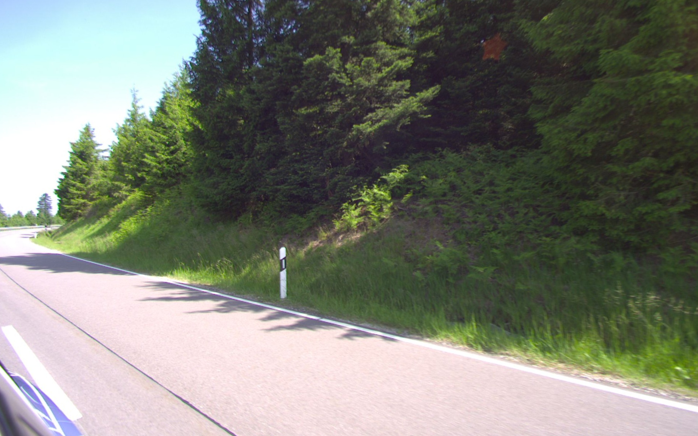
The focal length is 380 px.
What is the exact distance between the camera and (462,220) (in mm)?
9258

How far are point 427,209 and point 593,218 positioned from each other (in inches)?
153

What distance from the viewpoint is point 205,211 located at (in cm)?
1927

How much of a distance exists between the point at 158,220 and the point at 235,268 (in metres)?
10.8

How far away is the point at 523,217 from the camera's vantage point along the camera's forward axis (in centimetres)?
796

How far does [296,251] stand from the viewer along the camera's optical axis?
38.2 ft

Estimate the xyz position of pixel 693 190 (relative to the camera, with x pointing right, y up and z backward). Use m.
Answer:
(5.97, 0.46, -6.63)

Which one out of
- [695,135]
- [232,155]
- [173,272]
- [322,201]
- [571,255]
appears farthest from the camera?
[232,155]

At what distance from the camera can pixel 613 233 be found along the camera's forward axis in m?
6.61

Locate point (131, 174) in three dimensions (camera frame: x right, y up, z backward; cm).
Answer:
(-1978, 386, -3479)

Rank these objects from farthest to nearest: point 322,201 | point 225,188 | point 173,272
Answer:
point 225,188, point 322,201, point 173,272

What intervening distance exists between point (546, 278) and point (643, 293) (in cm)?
141

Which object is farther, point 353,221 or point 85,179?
point 85,179

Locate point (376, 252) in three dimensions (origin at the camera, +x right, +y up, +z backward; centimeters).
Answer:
(66, -82, -933)

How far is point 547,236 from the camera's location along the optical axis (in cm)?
752

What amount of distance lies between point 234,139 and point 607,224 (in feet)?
43.4

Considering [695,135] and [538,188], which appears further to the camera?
[538,188]

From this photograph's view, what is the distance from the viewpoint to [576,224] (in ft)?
23.7

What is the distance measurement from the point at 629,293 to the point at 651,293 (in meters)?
0.26

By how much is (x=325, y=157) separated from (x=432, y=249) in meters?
5.28

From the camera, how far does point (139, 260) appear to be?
50.8 ft

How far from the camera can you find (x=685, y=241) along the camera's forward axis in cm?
620

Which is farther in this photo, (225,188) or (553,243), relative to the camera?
(225,188)
